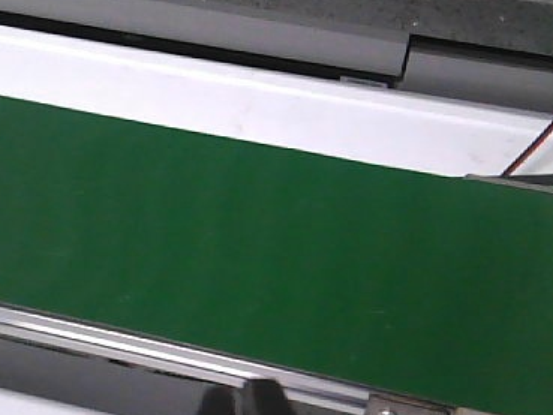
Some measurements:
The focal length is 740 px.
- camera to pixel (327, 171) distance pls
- 41.0 cm
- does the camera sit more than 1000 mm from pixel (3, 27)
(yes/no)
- no
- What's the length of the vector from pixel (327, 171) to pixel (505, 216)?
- 9.6 cm
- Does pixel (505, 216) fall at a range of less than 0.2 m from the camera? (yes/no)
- no
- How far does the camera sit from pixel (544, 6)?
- 51.9 cm
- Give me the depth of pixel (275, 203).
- 38.9 cm
